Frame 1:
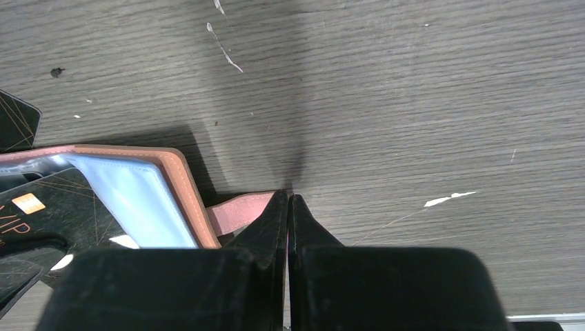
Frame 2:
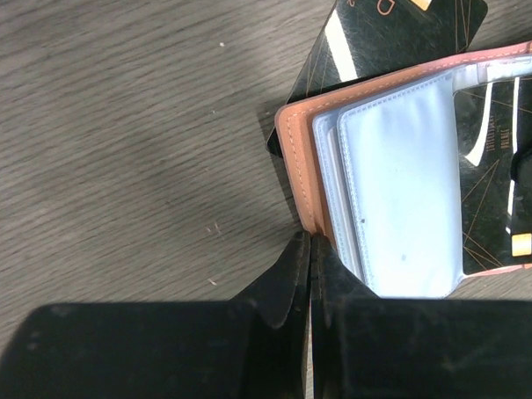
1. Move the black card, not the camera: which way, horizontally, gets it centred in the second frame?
left
